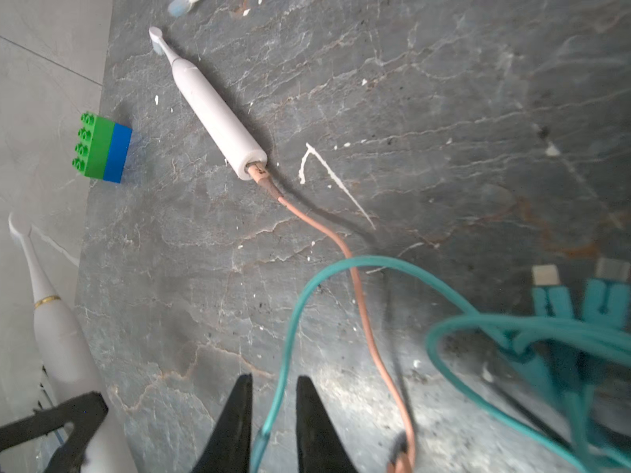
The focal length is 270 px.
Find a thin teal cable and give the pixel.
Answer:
(322, 278)

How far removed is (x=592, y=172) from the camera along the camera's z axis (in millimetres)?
122

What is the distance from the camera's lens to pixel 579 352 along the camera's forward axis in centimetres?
11.7

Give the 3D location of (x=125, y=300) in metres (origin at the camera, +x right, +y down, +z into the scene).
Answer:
(-0.215, 0.068, 0.271)

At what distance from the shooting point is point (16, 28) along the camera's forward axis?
0.950 ft

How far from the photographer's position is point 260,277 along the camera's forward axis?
190 mm

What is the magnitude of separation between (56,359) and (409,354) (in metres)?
0.210

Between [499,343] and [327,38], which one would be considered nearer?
[499,343]

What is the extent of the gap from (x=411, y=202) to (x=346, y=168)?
0.139 ft

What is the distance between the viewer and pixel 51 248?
1.191 feet

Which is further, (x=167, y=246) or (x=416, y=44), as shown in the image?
(x=167, y=246)

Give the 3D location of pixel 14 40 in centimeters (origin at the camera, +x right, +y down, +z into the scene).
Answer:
(-39.1, -23.9, 29.0)

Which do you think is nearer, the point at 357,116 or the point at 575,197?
the point at 575,197

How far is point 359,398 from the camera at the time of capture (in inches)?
6.12

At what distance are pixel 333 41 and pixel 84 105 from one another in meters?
0.426

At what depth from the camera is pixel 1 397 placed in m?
0.342

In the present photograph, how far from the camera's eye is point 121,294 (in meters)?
0.276

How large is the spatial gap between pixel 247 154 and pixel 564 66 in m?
0.155
